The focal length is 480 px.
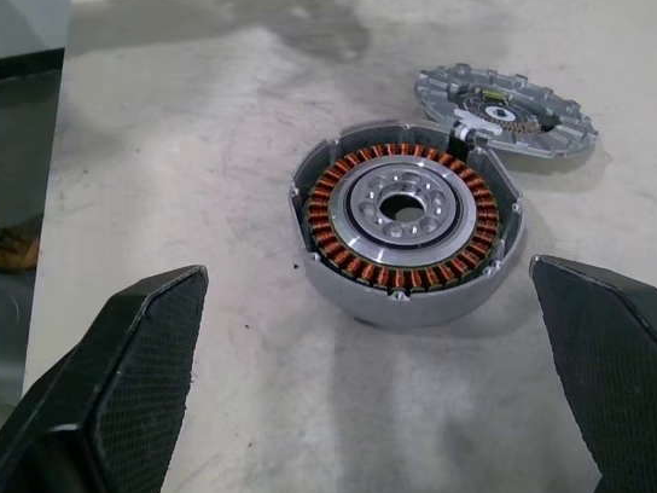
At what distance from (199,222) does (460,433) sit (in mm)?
143

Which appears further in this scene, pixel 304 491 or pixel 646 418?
pixel 304 491

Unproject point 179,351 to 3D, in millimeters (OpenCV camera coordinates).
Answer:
(-27, 19, 86)

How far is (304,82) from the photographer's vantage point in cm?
28.6

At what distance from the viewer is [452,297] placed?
166mm

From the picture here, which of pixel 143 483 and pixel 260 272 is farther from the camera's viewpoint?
pixel 260 272

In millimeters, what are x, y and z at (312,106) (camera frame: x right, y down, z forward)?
(-9, -80, 272)

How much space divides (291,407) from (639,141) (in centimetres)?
22.0

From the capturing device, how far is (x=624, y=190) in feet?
0.734

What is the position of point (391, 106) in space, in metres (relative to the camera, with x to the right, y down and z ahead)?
(0.037, -0.080, 0.269)

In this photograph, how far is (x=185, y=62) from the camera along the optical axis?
0.303 m

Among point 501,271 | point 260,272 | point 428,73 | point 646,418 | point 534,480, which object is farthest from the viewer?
point 428,73

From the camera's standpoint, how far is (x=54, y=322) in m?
0.193

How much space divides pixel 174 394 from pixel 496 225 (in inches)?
5.76

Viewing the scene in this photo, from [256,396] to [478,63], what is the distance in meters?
0.237

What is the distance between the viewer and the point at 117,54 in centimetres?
30.9

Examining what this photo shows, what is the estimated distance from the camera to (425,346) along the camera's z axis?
0.183 m

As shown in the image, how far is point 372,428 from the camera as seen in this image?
166 mm

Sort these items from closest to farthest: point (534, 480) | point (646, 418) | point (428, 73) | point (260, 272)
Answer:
point (646, 418) < point (534, 480) < point (260, 272) < point (428, 73)

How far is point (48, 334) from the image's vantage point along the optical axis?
0.190 metres

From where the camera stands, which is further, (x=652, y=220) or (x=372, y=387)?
(x=652, y=220)

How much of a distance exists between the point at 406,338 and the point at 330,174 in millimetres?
77

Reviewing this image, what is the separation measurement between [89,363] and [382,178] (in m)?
0.155
